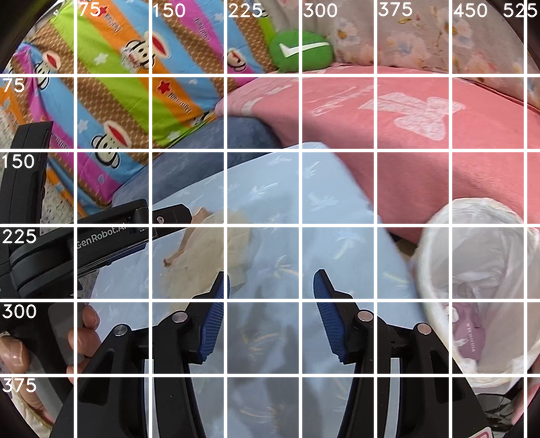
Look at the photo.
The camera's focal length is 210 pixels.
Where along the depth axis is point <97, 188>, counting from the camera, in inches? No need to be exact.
29

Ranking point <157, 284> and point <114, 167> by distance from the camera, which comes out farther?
point <114, 167>

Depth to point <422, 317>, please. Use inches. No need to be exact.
6

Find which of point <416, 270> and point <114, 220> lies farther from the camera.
point <416, 270>

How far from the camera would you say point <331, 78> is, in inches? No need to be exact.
26

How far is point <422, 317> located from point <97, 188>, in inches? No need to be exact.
46

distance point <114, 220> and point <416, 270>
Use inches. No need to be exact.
10

